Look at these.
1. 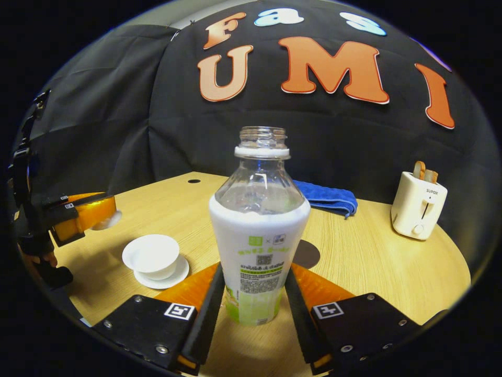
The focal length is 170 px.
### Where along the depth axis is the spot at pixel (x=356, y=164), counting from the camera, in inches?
18.2 inches

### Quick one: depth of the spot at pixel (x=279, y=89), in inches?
18.9 inches

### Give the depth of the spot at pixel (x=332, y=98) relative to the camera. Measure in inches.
16.1 inches

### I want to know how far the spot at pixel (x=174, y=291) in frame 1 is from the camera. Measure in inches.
3.4 inches

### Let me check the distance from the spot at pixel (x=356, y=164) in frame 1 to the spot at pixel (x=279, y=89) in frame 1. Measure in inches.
15.0 inches

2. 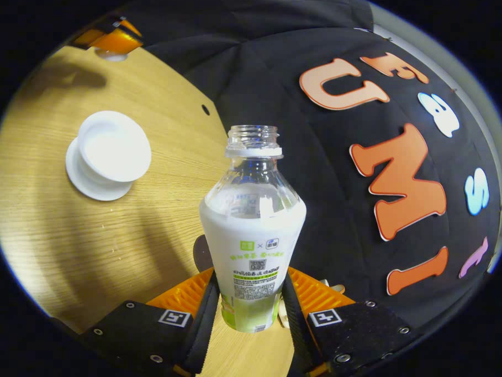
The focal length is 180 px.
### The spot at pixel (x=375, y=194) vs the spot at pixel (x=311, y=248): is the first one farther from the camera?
No

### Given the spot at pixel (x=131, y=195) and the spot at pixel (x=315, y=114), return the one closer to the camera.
The spot at pixel (x=131, y=195)

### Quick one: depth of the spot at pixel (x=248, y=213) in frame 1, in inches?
3.1 inches

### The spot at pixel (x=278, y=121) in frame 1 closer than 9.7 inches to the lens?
No

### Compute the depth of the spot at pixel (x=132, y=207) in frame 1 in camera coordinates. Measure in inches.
17.3 inches

